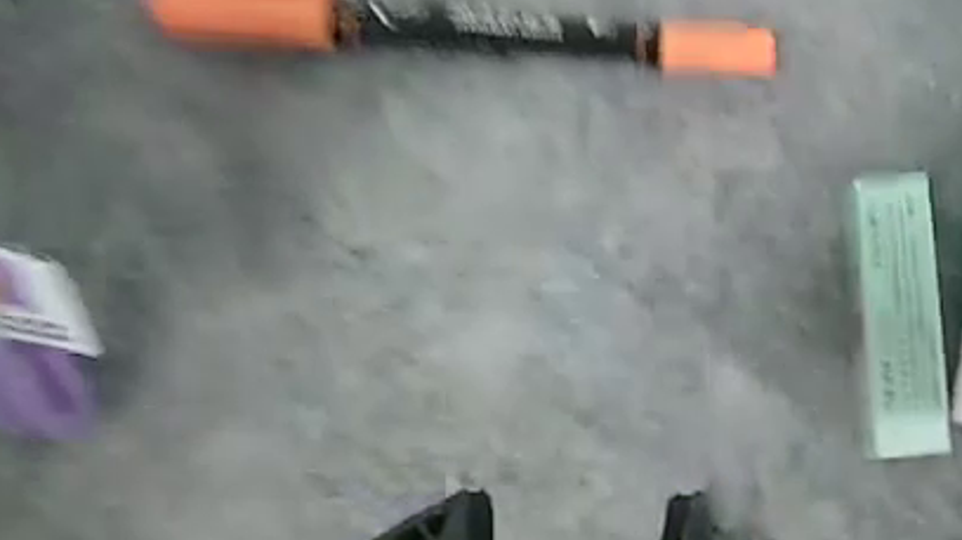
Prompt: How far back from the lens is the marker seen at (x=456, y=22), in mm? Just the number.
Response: 255

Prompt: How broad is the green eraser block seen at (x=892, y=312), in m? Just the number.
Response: 0.018

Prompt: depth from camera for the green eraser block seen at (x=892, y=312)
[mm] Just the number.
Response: 237

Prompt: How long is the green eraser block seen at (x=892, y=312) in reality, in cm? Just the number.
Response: 6.3

